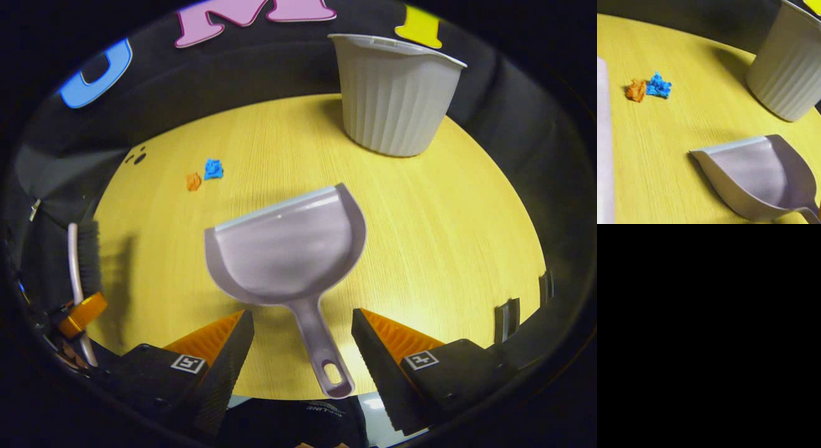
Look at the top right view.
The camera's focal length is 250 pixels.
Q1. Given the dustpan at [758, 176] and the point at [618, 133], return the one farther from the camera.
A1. the dustpan at [758, 176]

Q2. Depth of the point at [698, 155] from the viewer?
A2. 340mm

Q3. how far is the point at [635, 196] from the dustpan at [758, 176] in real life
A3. 219mm

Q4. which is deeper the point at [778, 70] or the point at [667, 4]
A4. the point at [667, 4]

